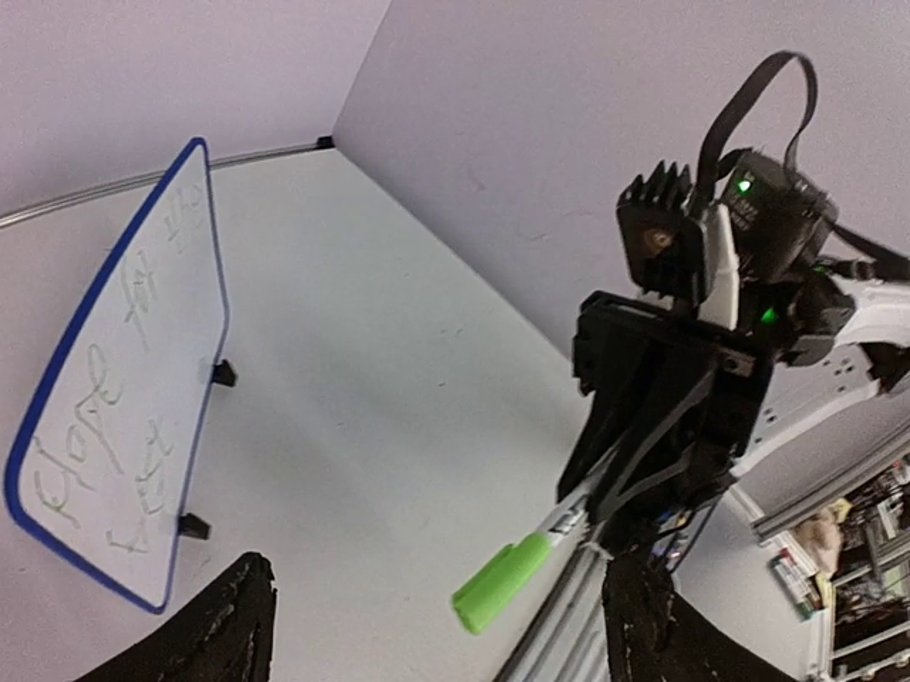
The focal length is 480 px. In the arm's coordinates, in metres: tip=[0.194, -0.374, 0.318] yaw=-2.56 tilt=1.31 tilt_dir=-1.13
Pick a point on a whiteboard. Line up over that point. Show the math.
Whiteboard: pixel (100, 465)
Where the gripper would land: (247, 671)
Gap right in the image ≈ -0.117 m
Gap up in the image ≈ 0.066 m
Image right, in the arm's axes = (cos(yaw), sin(yaw)) = (cos(-2.56), sin(-2.56)) = (-0.836, -0.549)
Image up, in the arm's axes = (-sin(yaw), cos(yaw)) = (0.549, -0.836)
Move = gap right × image right + gap up × image up = -0.117 × (-0.836, -0.549) + 0.066 × (0.549, -0.836) = (0.134, 0.009) m
Target = tip + move = (0.194, -0.374) + (0.134, 0.009) = (0.328, -0.365) m
Distance to move = √(0.134² + 0.009²) = 0.134 m
Lined up before the move (within 0.02 m)? 0.134 ≥ 0.02, so no
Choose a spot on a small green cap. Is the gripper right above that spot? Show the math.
Small green cap: pixel (488, 593)
Where the gripper would land: (247, 671)
Gap right in the image ≈ 0.035 m
Gap up in the image ≈ 0.011 m
Image right, in the arm's axes = (cos(yaw), sin(yaw)) = (cos(-2.56), sin(-2.56)) = (-0.836, -0.549)
Image up, in the arm's axes = (-sin(yaw), cos(yaw)) = (0.549, -0.836)
Move = gap right × image right + gap up × image up = 0.035 × (-0.836, -0.549) + 0.011 × (0.549, -0.836) = (-0.023, -0.028) m
Target = tip + move = (0.194, -0.374) + (-0.023, -0.028) = (0.171, -0.402) m
Distance to move = √((-0.023)² + (-0.028)²) = 0.036 m
Lined up (within 0.02 m)? 0.036 ≥ 0.02, so no
